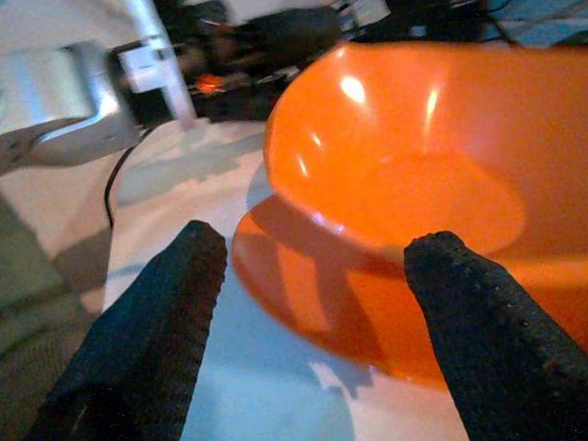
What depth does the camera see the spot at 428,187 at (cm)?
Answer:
22.8 cm
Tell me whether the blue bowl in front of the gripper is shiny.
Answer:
The bowl is orange, and it looks shiny.
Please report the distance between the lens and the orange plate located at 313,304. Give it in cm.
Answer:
16.9 cm
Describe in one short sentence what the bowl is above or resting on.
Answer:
The bowl is tilted over an orange plate.
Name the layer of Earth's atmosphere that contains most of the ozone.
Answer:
The stratosphere
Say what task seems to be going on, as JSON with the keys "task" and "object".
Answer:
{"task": "picking up or placing", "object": "bowl"}
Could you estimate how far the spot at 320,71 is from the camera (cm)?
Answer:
23.3 cm
